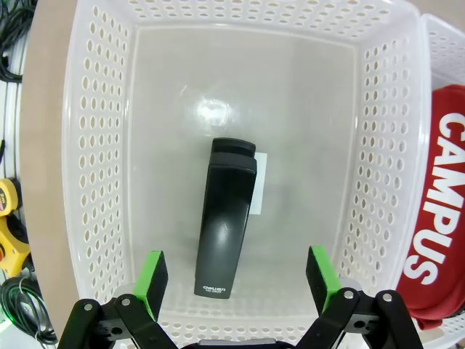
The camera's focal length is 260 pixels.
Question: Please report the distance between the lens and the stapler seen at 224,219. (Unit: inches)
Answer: 6 inches

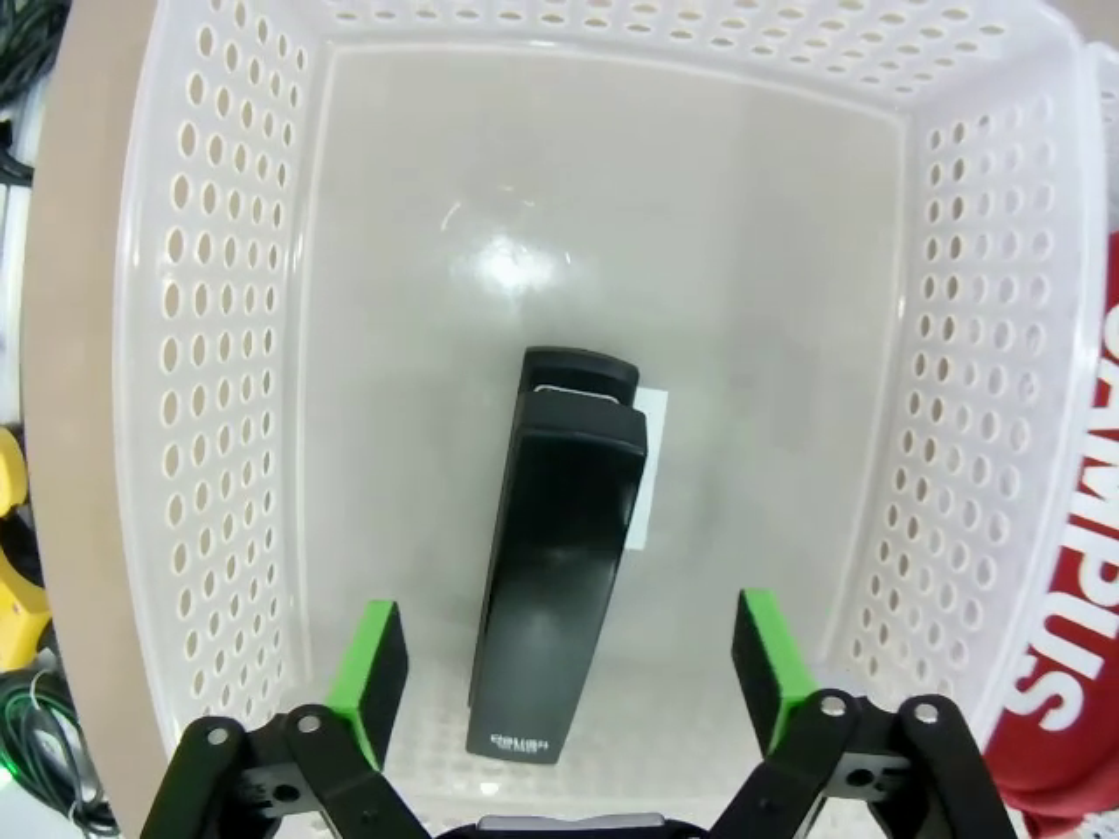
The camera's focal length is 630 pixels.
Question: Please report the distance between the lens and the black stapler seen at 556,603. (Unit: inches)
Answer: 6 inches

